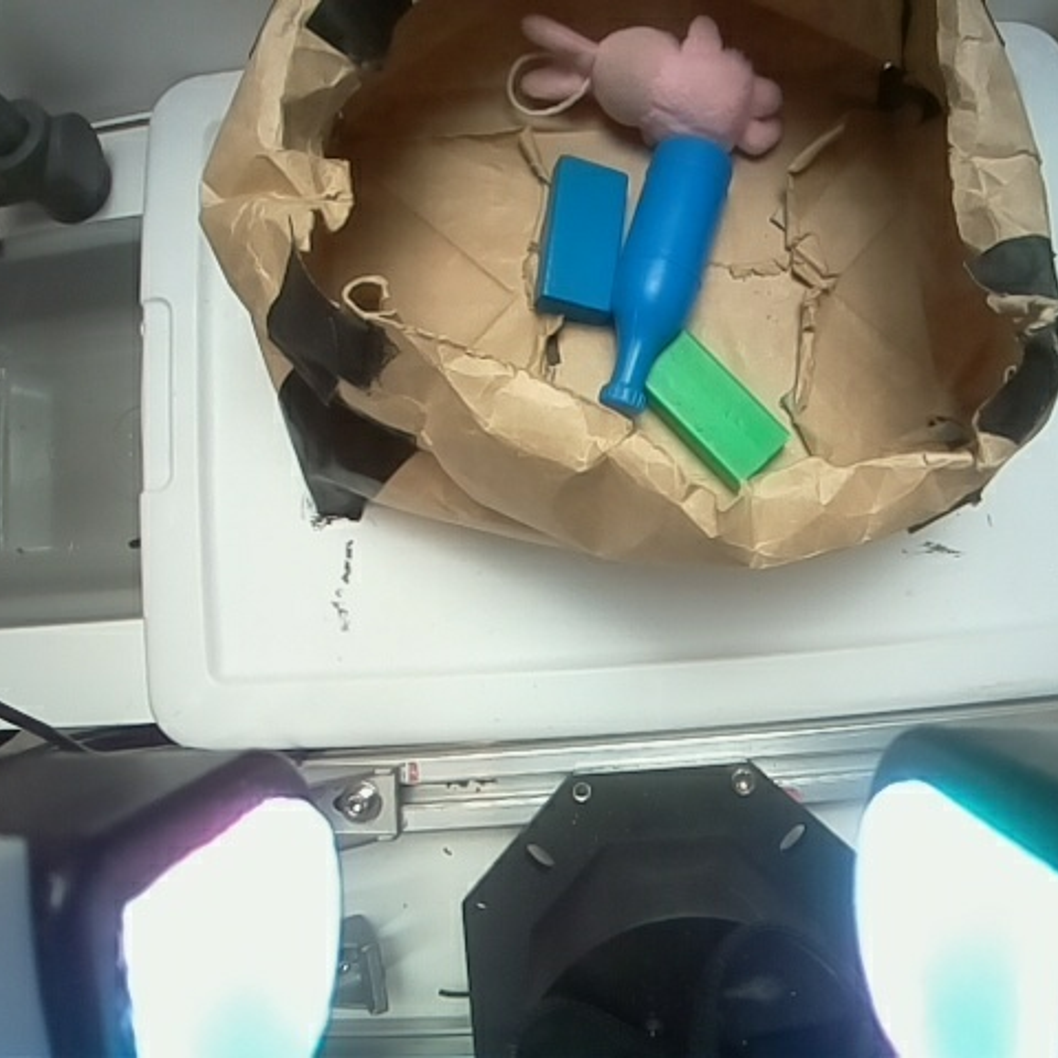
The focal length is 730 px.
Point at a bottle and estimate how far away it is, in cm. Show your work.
Location: (664, 254)
Edges: (620, 261), (700, 286)
Span in the image = √((700 − 620)² + (286 − 261)²) = 84 px
Actual span ≈ 3.3 cm
Depth = focal length × actual span / span in the image = 730 × 3.3 / 84 = 28.7 cm
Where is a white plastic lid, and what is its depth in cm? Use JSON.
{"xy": [631, 627], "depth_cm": 29.8}
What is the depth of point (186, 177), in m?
0.313
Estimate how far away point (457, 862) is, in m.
0.296
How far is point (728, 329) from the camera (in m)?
0.301
